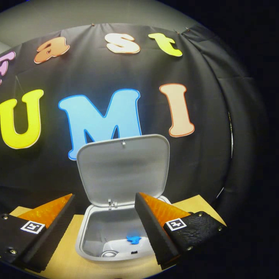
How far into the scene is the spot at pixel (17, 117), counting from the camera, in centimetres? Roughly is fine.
33 centimetres
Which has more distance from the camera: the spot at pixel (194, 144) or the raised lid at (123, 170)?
the spot at pixel (194, 144)
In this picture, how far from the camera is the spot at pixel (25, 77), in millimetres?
322 millimetres
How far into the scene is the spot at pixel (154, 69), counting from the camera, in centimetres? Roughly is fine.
52 centimetres
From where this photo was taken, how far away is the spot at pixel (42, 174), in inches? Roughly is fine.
16 inches
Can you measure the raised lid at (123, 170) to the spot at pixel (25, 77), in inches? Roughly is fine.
25 inches
